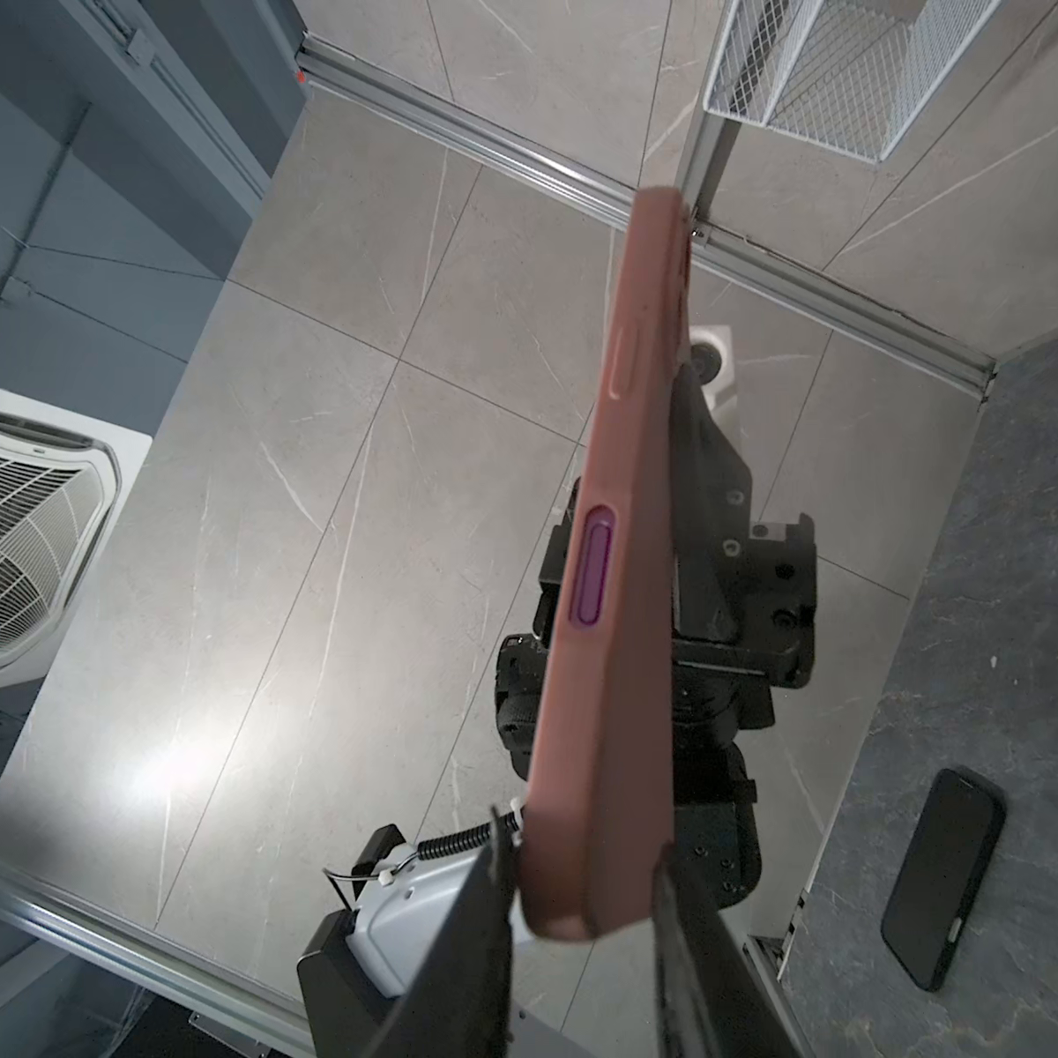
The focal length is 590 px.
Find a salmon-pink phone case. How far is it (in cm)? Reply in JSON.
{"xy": [599, 795], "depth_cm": 8.8}
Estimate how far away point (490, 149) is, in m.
0.760
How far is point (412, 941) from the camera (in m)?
0.310
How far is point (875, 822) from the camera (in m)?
0.590
